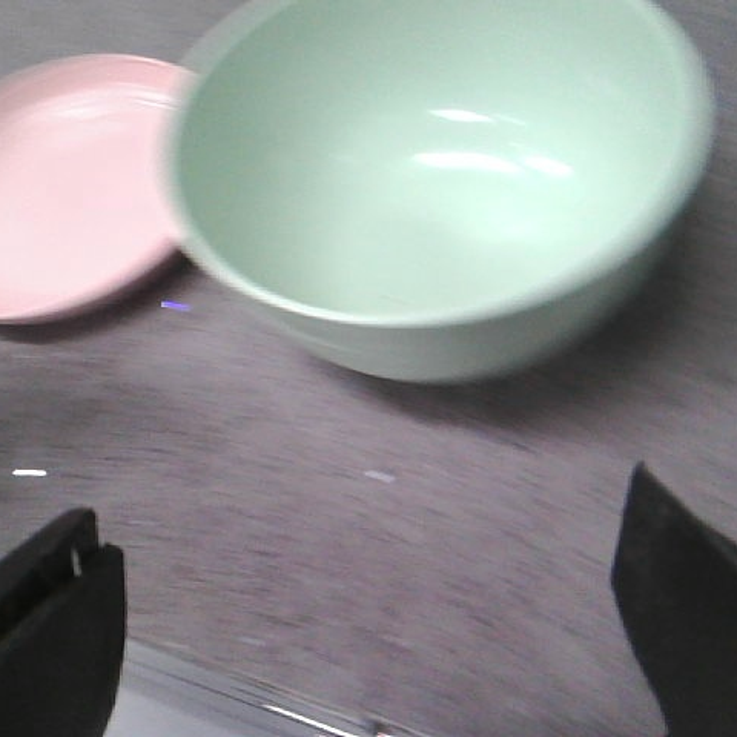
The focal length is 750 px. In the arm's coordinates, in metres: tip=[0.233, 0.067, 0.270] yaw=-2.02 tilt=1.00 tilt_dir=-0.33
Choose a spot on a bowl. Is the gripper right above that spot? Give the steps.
Bowl: at (433, 185)
Going straight down, the gripper lands: below the picture
Error right in the picture ≈ 0.012 m
Error up in the picture ≈ 0.237 m
Picture right, in the arm's axes = (cos(yaw), sin(yaw)) = (cos(-2.02), sin(-2.02)) = (-0.434, -0.901)
Picture up, in the arm's axes = (-sin(yaw), cos(yaw)) = (0.901, -0.434)
Move = error right × picture right + error up × picture up = 0.012 × (-0.434, -0.901) + 0.237 × (0.901, -0.434) = (0.208, -0.114) m
Target = tip + move = (0.233, 0.067) + (0.208, -0.114) = (0.441, -0.047) m
Distance to move = √(0.208² + (-0.114)²) = 0.237 m
Lined up (within 0.02 m)? 0.237 ≥ 0.02, so no
